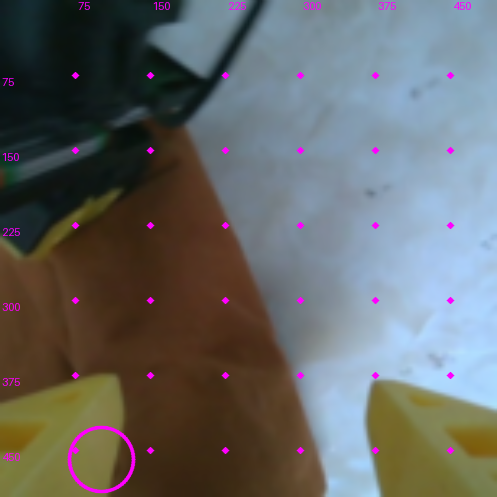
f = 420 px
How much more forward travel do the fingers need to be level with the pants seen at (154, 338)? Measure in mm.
Roughly 60 mm.
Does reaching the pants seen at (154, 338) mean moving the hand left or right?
Left, I think.
